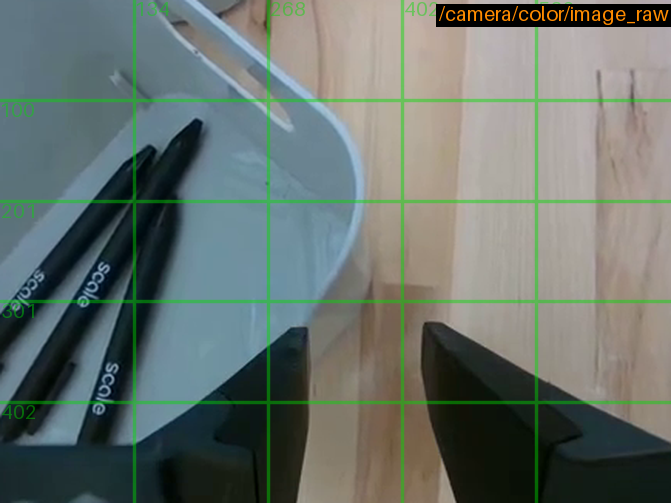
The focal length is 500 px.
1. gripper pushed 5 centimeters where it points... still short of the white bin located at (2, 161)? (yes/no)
yes
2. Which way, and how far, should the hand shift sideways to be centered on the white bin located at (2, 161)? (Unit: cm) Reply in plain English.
The sideways correction needed to align the end effector with the white bin located at (2, 161) is 11.7 centimeters left.
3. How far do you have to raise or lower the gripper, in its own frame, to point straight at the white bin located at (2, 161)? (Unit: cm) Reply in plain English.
In the gripper's own frame, the white bin located at (2, 161)'s up/down displacement from the approach line is 2.9 centimeters up.
